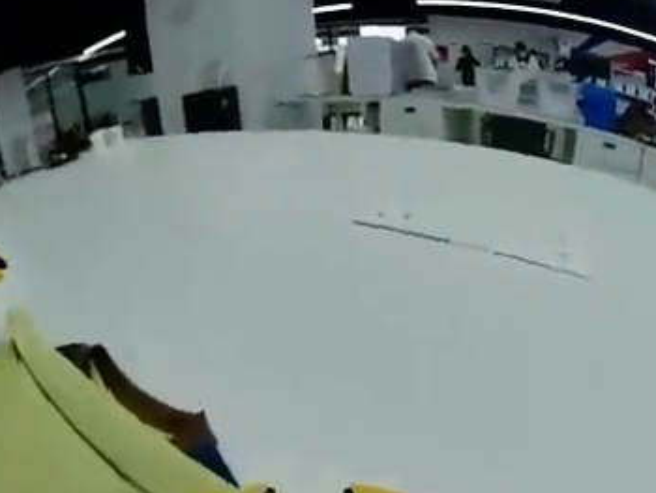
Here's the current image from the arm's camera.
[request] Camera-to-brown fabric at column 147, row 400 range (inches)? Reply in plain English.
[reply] In this image, the depth of the brown fabric at column 147, row 400 is roughly 9 inches.
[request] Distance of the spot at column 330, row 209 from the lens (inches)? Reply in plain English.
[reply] The estimated depth of the spot at column 330, row 209 from the camera is 21 inches.
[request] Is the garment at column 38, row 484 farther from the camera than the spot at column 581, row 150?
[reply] No
